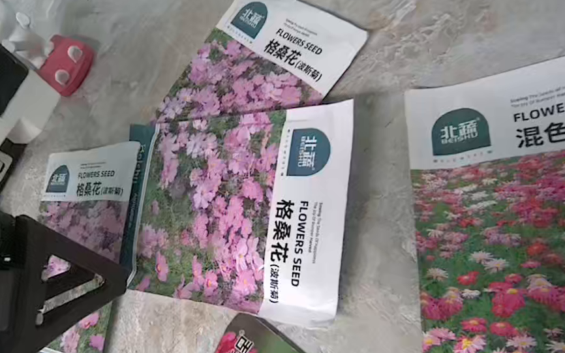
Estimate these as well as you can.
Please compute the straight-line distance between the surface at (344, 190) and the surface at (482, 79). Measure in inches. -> 3.3
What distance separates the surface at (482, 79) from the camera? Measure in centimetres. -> 24.5
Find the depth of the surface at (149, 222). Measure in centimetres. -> 29.4
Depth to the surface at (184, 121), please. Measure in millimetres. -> 319
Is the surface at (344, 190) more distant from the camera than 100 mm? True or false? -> True.
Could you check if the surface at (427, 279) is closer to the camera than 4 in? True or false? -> False.
